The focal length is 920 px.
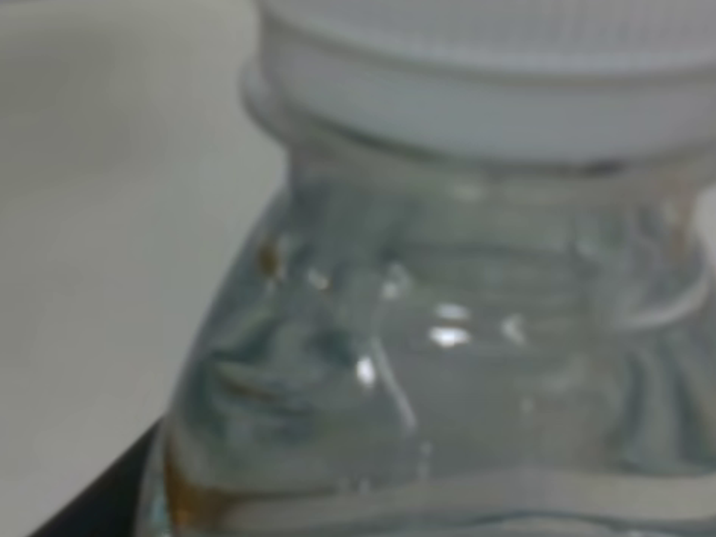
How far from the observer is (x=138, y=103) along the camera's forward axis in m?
0.502

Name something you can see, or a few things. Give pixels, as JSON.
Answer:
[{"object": "bottle", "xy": [466, 378]}]

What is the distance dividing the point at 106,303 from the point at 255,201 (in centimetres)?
8.4

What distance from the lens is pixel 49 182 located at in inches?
17.66

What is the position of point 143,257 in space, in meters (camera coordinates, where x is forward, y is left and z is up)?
(0.399, 0.091, 0.005)

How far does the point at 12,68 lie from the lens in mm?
539

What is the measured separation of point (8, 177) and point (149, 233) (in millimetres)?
91

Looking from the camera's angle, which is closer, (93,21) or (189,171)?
(189,171)

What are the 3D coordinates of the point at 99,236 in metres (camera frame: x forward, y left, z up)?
(0.414, 0.113, 0.014)

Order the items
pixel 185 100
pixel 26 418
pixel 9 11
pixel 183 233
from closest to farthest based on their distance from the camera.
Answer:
pixel 26 418, pixel 183 233, pixel 185 100, pixel 9 11

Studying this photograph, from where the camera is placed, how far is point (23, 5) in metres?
0.607

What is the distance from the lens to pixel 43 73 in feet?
1.752

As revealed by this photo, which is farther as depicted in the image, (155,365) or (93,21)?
(93,21)

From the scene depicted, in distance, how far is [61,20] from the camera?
587 mm

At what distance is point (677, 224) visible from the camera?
1.257 ft

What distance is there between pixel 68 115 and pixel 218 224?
0.135m

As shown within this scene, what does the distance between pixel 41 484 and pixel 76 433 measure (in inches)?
0.85

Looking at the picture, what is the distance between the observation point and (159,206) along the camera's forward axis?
16.84 inches
